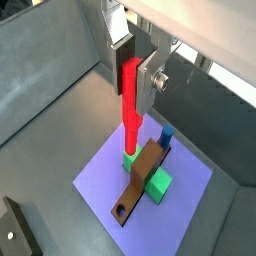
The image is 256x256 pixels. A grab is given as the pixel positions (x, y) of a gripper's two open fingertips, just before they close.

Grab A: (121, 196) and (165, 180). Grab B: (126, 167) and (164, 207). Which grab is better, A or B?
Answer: B

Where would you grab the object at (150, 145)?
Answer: [[140, 148], [160, 202]]

